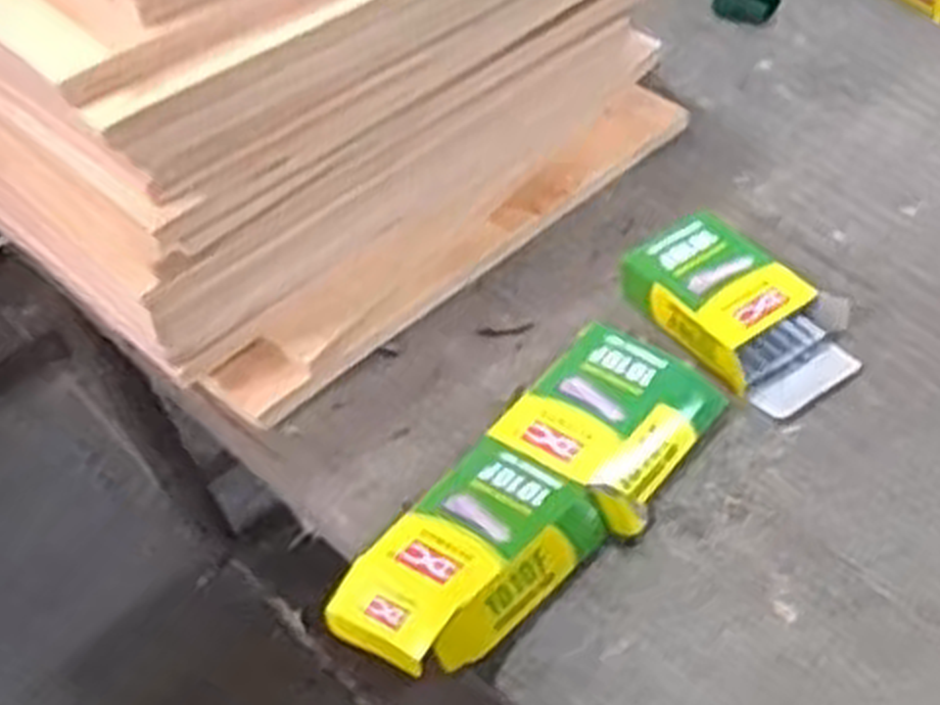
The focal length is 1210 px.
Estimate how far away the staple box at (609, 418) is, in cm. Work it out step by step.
Opposite edges: (721, 387), (608, 532)
True size ≈ 11.0 cm
Apparent size = √((721 − 608)² + (532 − 387)²) = 184 px
Distance = focal length × true size ÷ apparent size = 1210 × 11.0 ÷ 184 = 72.3 cm
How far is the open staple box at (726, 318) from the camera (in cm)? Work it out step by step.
Opposite edges: (654, 236), (837, 390)
True size ≈ 15.4 cm
Apparent size = √((837 − 654)² + (390 − 236)²) = 239 px
Distance = focal length × true size ÷ apparent size = 1210 × 15.4 ÷ 239 = 78.0 cm
